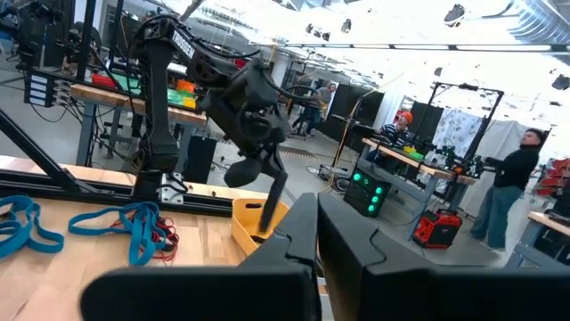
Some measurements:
Need the camera-distance difference: the point at <330, 34> minus the point at <204, 72>.
[A] 251 cm
[B] 480 cm

[B]

Determine whether the point at <467, 64> is positioned farther from the camera than the point at <436, 160>.
[A] No
[B] Yes

[B]

Using depth, how far is the point at <467, 64> from the point at <91, 15>?
[A] 1022 cm
[B] 1456 cm
[C] 718 cm
[D] 504 cm

[D]

